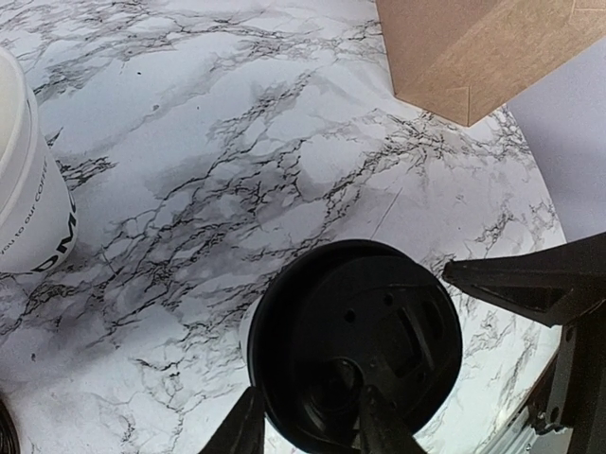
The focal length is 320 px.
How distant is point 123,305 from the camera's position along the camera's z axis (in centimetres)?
17.7

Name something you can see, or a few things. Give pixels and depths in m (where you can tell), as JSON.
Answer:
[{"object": "paper cup", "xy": [244, 341]}, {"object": "black lid", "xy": [355, 345], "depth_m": 0.099}]

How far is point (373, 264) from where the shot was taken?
0.364 feet

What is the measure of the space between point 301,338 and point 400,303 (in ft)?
0.127

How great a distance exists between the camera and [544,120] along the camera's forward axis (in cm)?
42.3

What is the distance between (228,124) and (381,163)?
139 mm

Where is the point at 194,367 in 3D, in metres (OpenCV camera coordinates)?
(-0.073, 0.086, 0.185)

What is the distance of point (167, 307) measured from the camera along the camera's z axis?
0.188 m

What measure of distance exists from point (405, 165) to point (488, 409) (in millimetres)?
274

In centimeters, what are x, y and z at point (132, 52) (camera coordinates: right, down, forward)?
(-15.2, -15.6, 21.7)

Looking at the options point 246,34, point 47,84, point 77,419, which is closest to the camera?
point 77,419

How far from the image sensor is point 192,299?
196mm

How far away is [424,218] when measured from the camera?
0.948ft

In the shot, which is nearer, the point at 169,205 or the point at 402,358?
the point at 402,358

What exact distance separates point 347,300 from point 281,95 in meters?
0.216

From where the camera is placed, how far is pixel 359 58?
0.313 m

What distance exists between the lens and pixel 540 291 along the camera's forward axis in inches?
4.95

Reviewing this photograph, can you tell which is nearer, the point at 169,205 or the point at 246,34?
the point at 169,205
